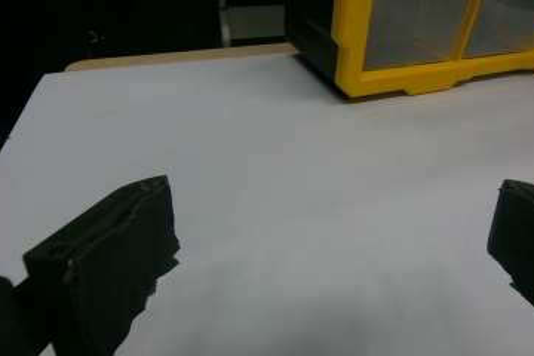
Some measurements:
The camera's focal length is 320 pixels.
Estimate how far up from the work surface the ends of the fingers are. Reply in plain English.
The drop is 0.059 metres.
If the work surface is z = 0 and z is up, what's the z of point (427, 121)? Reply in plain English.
It's 0.000 metres up.
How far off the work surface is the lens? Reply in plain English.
The camera is at 0.137 metres.
